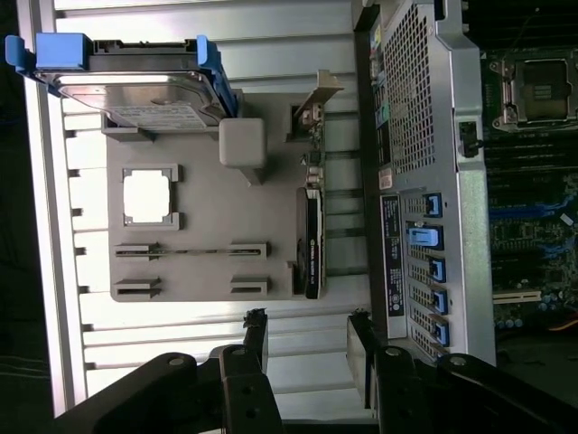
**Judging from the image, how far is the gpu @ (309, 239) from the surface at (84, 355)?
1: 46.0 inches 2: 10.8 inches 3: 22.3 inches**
2

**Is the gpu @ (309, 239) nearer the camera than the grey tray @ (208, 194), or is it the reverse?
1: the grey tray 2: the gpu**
2

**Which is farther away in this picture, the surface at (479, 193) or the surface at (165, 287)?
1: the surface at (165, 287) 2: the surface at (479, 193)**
1

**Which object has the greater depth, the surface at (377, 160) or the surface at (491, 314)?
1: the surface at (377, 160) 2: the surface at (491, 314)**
1

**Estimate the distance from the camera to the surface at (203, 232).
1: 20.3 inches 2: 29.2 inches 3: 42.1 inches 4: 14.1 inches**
4

